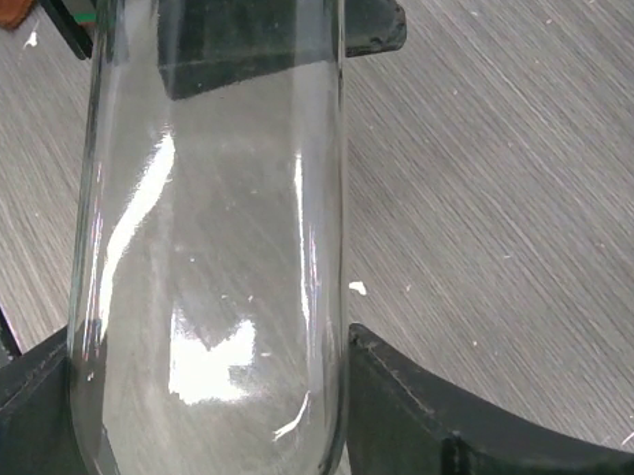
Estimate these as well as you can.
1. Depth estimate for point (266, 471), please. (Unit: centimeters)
Roughly 9.7 centimeters.
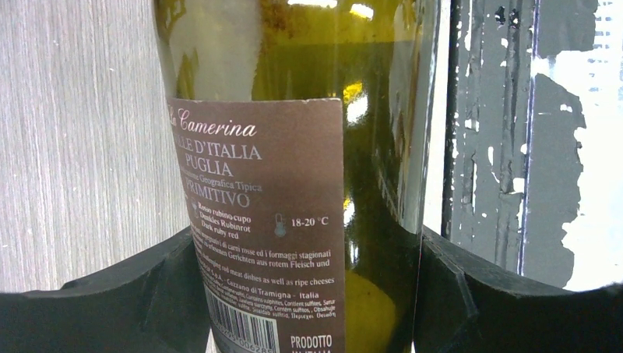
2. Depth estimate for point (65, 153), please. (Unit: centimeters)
Roughly 27.5 centimeters.
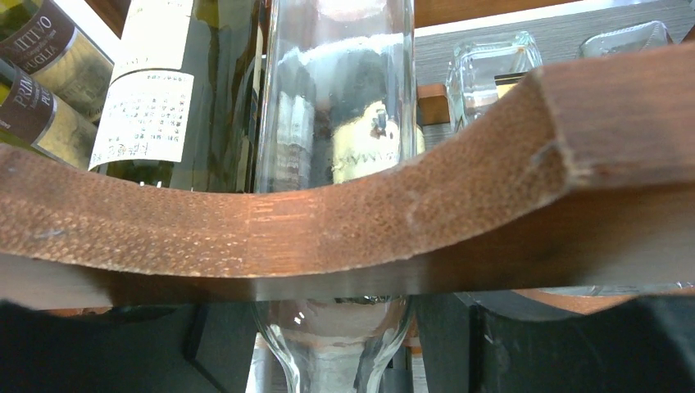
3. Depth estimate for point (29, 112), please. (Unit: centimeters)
Roughly 22.7 centimeters.
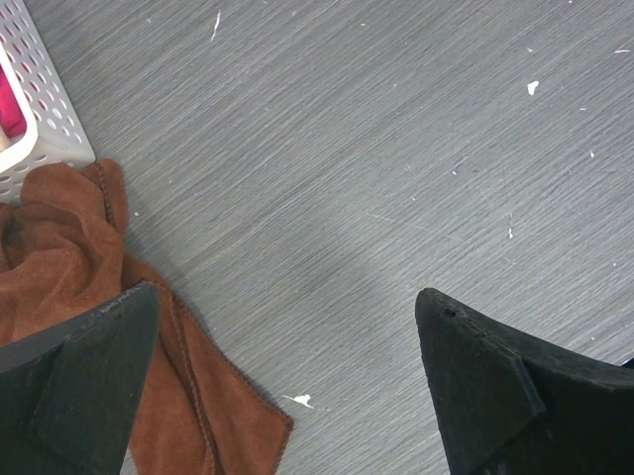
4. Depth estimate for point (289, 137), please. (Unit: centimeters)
Roughly 32.2 centimeters.
